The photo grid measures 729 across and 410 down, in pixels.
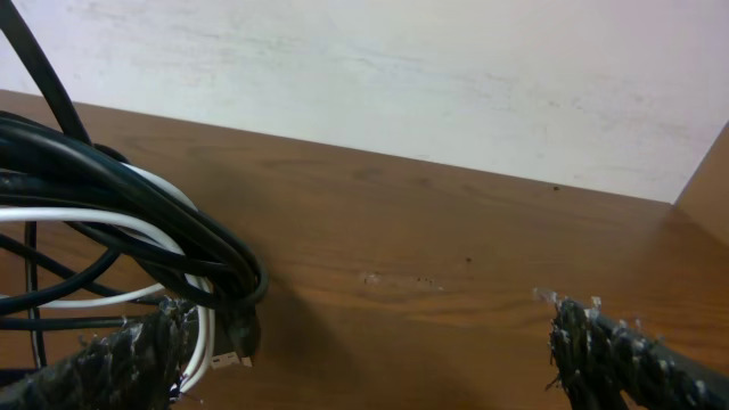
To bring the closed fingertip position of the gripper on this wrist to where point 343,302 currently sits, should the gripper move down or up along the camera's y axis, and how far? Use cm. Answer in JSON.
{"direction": "down", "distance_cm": 5.2}

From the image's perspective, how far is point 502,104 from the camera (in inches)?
21.71

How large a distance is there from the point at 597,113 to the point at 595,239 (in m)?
0.196

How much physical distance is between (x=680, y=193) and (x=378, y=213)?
0.533 metres

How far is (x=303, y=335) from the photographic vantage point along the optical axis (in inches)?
11.33

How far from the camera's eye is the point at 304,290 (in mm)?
328

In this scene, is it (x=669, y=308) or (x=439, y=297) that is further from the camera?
(x=669, y=308)

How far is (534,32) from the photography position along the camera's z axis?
1.651 ft

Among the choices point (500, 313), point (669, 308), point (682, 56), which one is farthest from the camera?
point (682, 56)

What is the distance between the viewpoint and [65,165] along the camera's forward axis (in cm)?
11.1

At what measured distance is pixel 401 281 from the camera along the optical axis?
0.359 metres

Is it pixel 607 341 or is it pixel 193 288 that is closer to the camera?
pixel 607 341

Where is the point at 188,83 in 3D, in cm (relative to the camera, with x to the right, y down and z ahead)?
(-26.8, -18.5, 56.9)

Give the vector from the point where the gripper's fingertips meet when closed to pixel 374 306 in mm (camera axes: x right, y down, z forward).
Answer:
(12, 56, 231)

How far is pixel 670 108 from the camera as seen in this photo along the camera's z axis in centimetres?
54.2

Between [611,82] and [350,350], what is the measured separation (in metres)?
0.528

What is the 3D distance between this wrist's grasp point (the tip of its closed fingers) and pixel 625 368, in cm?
5.6

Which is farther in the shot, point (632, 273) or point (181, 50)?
point (181, 50)

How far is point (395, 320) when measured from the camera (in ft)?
1.042

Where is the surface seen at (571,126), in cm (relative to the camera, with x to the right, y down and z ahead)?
(32.1, -11.7, 56.2)

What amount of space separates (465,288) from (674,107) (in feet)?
1.510

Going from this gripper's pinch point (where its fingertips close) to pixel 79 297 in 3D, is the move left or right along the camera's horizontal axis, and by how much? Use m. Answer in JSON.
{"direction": "left", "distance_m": 0.216}

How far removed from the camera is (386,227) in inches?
17.19

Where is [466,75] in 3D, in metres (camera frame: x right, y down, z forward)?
(0.153, -0.185, 0.535)

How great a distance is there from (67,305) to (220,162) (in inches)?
11.28

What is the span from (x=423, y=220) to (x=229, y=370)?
0.934 ft

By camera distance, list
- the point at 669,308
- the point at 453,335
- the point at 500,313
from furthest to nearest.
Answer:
the point at 669,308
the point at 500,313
the point at 453,335
